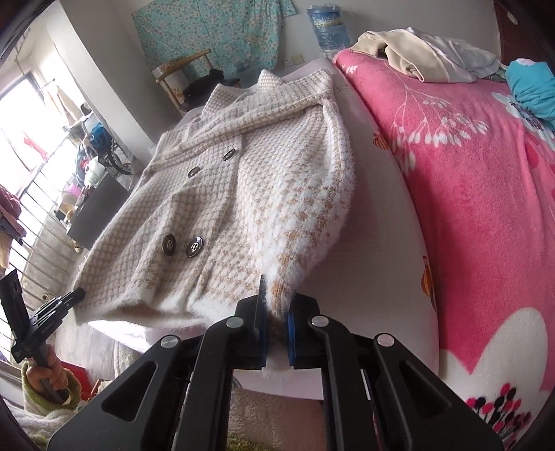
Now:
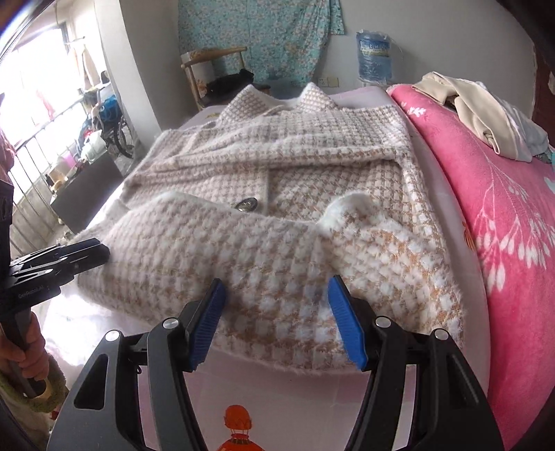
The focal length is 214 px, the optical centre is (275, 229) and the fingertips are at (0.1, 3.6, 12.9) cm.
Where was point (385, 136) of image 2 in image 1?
[315, 91]
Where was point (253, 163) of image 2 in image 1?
[231, 133]
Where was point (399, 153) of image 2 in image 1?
[317, 97]
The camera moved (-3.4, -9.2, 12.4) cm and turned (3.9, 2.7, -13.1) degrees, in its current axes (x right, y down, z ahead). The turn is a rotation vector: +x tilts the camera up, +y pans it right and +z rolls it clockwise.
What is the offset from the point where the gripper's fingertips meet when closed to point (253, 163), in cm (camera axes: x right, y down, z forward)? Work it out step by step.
Same point in image 1: (231, 133)
Lens distortion: too large to triangulate
Depth ≈ 24.4 cm
Right of the camera ≈ -2.6 cm
Down from the camera ≈ -7.8 cm
From the fingertips = (right, down, depth) - fingertips = (-2.6, -7.8, 24.4) - (0.1, 3.6, 12.9) = (-2.7, -11.4, 11.5) cm
Between the fingers? no
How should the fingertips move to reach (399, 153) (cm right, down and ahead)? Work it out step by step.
Same point in image 1: (317, 97)
Lens distortion: too large to triangulate
Depth ≈ 20.1 cm
Right of the camera ≈ 13.9 cm
Down from the camera ≈ -8.6 cm
From the fingertips = (right, down, depth) - fingertips = (13.9, -8.6, 20.1) - (0.1, 3.6, 12.9) = (13.8, -12.2, 7.2) cm
Between the fingers? no
